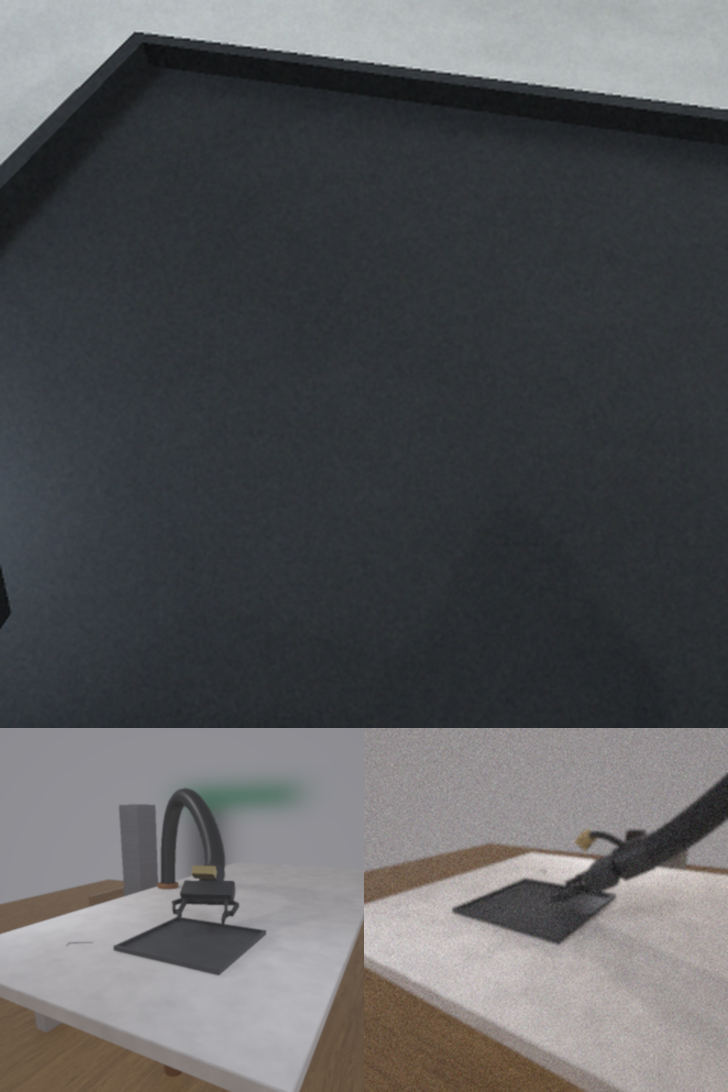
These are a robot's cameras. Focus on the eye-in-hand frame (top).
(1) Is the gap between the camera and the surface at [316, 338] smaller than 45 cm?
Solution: yes
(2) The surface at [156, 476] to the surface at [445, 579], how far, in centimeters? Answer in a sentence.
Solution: The straight-line distance between the surface at [156, 476] and the surface at [445, 579] is 6.5 cm.
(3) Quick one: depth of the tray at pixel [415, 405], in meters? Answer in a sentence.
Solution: The tray at pixel [415, 405] lies at roughly 0.171 m from the camera.
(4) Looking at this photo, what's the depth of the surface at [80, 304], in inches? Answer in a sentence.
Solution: The surface at [80, 304] sits 7.7 in from the camera.
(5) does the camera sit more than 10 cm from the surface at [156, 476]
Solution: yes
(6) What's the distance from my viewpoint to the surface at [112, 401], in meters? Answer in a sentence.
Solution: Measured from the camera, the surface at [112, 401] is 0.175 m away.
